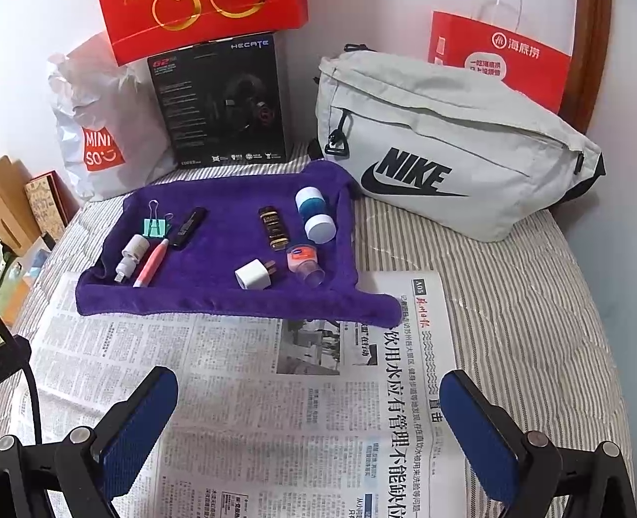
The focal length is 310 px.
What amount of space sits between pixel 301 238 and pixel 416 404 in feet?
0.714

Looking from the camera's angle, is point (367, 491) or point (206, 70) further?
point (206, 70)

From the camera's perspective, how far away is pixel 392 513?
182 millimetres

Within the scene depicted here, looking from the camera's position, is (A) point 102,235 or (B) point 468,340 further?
(A) point 102,235

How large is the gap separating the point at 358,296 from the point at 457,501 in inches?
8.48

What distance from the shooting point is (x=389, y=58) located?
0.343m

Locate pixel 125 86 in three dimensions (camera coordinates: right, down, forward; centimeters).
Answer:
(-31.0, -28.9, 37.3)

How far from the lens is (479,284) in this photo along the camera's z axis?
0.335 m

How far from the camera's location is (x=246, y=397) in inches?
10.16

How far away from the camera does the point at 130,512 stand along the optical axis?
0.169 metres

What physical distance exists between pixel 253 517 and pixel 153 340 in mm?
215

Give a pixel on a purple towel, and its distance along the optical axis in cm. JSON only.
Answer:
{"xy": [223, 242], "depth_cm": 38.7}

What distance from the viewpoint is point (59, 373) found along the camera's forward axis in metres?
0.261

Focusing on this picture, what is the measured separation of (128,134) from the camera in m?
0.403

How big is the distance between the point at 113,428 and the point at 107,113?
0.477 metres

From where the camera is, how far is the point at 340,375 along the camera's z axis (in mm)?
271

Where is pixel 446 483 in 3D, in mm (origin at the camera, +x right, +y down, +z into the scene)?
(112, 188, 194)
